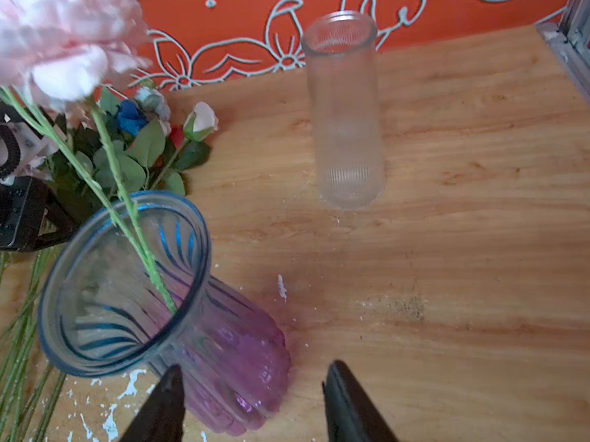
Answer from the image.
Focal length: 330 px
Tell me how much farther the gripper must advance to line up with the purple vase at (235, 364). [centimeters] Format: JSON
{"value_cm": 10.3}
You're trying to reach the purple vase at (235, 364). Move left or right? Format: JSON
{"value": "left"}
